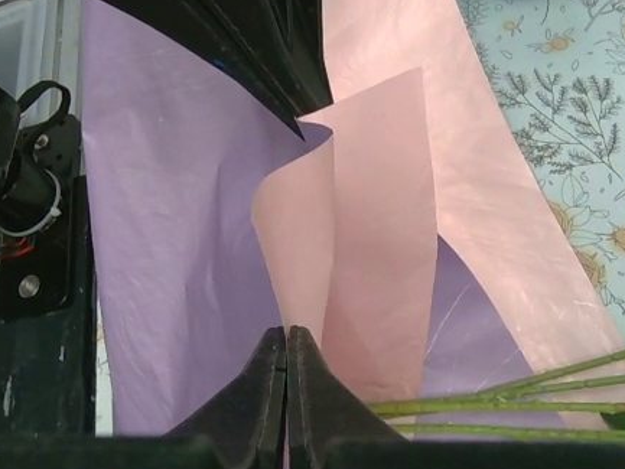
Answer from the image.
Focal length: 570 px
From the camera, how far is the surface at column 536, row 432?
330 mm
From the camera, how far is the surface at column 211, row 308?
280 mm
From the camera, how far is the surface at column 618, row 132?
405 mm
From the camera, how far is the surface at column 247, row 176?
261 mm
From the camera, how far is the surface at column 350, row 410?
88 mm
From the camera, how far is the surface at column 55, row 433?
402 mm
